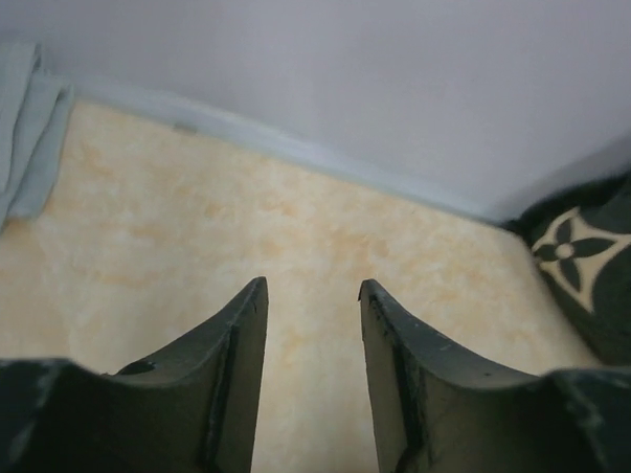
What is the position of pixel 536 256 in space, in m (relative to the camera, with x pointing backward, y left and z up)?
(-0.574, -0.312, -0.029)

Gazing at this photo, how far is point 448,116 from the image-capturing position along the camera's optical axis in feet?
1.496

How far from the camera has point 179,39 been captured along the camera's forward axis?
398 millimetres

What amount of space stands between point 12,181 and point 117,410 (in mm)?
389

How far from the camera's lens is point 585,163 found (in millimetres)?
503

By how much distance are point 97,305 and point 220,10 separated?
286 mm

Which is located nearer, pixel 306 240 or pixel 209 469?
pixel 209 469

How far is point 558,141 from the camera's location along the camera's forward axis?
0.474 meters

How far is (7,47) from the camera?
1.237 feet

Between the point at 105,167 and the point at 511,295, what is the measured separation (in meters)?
0.516

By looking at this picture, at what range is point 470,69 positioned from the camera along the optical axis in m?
0.398

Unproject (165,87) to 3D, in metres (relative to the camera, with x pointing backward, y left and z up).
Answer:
(-0.455, 0.167, 0.167)

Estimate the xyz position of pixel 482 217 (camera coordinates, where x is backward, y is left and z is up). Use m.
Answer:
(-0.587, -0.241, 0.028)

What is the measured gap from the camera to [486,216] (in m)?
0.589

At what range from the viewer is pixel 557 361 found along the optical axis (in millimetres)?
532

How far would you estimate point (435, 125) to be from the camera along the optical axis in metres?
0.469

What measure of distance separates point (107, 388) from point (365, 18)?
15.28 inches

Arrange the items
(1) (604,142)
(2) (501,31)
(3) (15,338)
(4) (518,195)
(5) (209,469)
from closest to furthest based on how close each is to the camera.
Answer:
(5) (209,469), (3) (15,338), (2) (501,31), (1) (604,142), (4) (518,195)

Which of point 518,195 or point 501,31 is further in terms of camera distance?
point 518,195

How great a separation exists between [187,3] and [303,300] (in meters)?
0.303

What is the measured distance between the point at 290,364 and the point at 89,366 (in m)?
0.177

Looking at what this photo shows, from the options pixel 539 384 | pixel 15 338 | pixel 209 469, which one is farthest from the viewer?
pixel 15 338

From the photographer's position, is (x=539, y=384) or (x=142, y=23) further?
(x=142, y=23)
